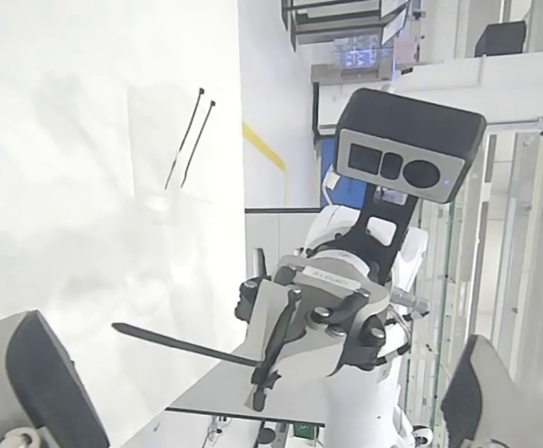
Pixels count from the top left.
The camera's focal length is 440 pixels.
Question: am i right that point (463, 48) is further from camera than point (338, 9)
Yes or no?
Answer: yes

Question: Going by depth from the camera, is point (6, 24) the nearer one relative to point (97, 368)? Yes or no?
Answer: yes

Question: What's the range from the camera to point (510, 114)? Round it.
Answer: 382 cm

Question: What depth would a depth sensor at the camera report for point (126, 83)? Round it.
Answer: 38 cm

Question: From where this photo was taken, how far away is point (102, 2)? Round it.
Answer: 36 cm

